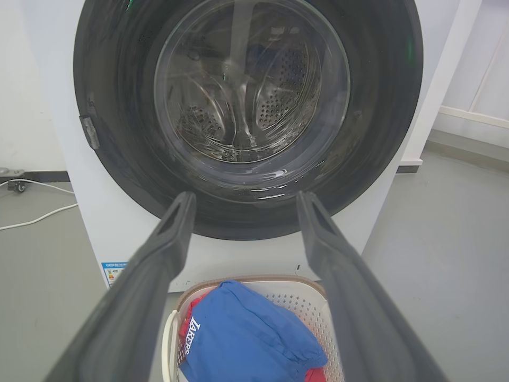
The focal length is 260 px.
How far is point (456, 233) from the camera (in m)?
0.930
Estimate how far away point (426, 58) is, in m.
0.409
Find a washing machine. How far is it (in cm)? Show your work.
Position in the image: (236, 65)
Opposite edges: (61, 145), (401, 145)
Size in pixels = 401 - 61 = 340 px
Physical size ≈ 54.7 cm
Depth = focal length * physical size / size in pixels = 260 * 54.7 / 340 = 41.8 cm
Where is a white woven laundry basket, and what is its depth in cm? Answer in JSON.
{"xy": [292, 292], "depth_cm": 55.2}
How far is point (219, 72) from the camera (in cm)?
41.2
